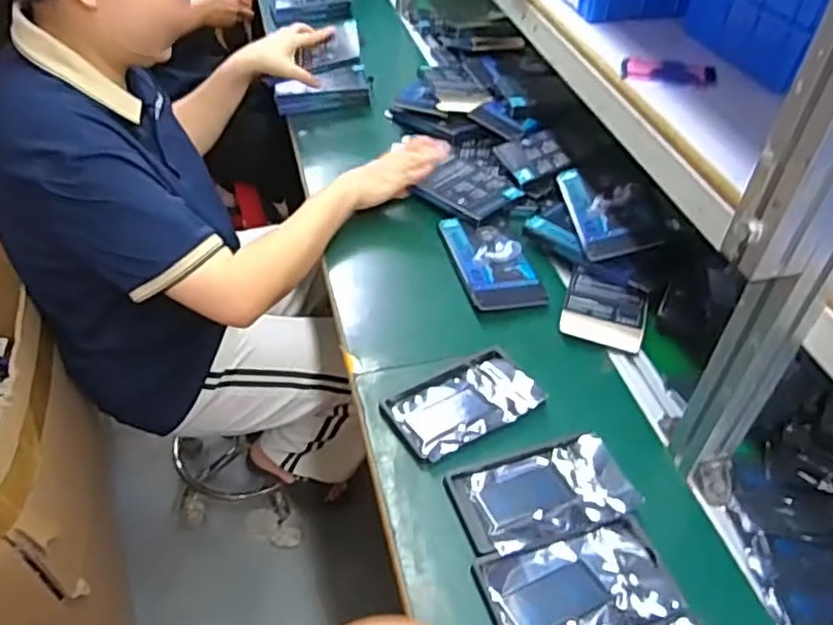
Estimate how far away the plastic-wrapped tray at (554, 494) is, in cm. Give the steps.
Edges: (462, 522), (623, 472)
True span ≈ 16.5 cm
Span in the image = √((623 - 462)² + (522 - 472)²) = 169 px
Focal length ≈ 650 px
Depth = focal length · true span / span in the image = 650 · 16.5 / 169 = 63.5 cm
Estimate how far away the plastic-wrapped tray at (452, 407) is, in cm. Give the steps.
Edges: (399, 439), (526, 373)
True span ≈ 15.5 cm
Span in the image = √((526 - 399)² + (439 - 373)²) = 143 px
Depth = focal length · true span / span in the image = 650 · 15.5 / 143 = 70.5 cm
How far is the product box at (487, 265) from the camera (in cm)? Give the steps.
Edges: (440, 221), (547, 303)
True span ≈ 17.8 cm
Span in the image = √((547 - 440)² + (303 - 221)²) = 135 px
Depth = focal length · true span / span in the image = 650 · 17.8 / 135 = 85.7 cm
